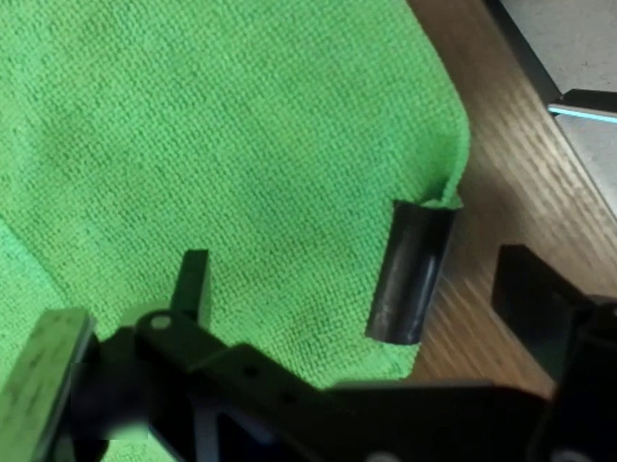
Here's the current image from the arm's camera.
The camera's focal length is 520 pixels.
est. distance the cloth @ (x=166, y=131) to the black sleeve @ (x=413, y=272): 91 mm.
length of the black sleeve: 45 mm.
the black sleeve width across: 17 mm.
